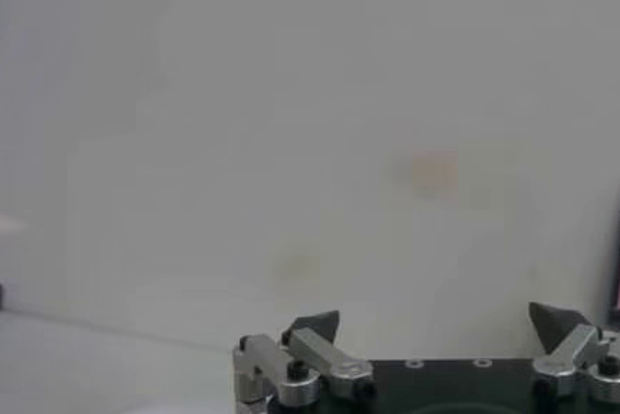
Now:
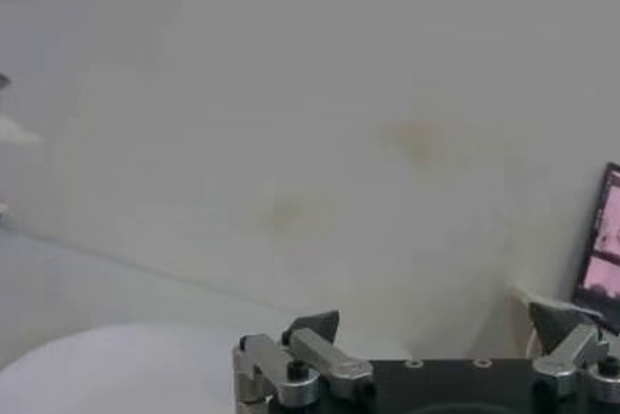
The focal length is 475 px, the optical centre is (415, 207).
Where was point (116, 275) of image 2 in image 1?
[125, 349]
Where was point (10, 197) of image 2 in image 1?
[9, 280]
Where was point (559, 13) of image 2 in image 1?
[559, 26]
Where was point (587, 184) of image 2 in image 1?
[610, 199]
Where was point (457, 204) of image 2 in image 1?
[474, 235]
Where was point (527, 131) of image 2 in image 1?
[540, 151]
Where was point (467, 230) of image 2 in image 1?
[488, 261]
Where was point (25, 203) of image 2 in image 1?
[27, 282]
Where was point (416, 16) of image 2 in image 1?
[412, 46]
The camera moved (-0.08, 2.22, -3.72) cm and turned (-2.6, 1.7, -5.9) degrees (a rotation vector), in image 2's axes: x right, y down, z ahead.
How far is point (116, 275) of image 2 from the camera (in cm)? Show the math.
In image 1: (125, 349)
Lens distortion: small
Corrected for the turn = (125, 349) rotated by (2.6, -1.7, 5.9) degrees = (97, 297)
Parallax in y = 297 - 275 = 22 px
Pixels from centre = 297 - 207 = 90 px
Depth = (focal length · move down - pixels from centre · move ahead) / parallax = (475 · 2.22 - 90 · (-3.72)) / 22 = (1054.5 - (-334.8)) / 22 = 1389.3 / 22 = 63.1 cm
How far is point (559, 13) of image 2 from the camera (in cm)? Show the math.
In image 1: (559, 26)
Lens distortion: small
Corrected for the turn = (559, 26) rotated by (2.6, -1.7, 5.9) degrees = (565, 18)
Parallax in x = 565 - 559 = 6 px, too small to triangulate
Depth ≈ 77.8 cm
